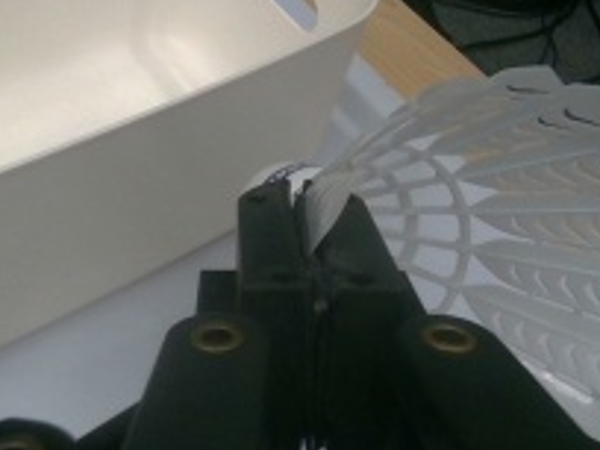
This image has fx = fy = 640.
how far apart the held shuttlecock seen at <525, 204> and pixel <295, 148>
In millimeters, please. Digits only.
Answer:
187
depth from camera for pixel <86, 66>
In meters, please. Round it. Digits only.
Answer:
0.41
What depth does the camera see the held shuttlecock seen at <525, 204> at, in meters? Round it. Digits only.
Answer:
0.15
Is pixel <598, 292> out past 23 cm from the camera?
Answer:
No
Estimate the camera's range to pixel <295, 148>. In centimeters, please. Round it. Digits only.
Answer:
33
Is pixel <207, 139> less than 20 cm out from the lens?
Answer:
No
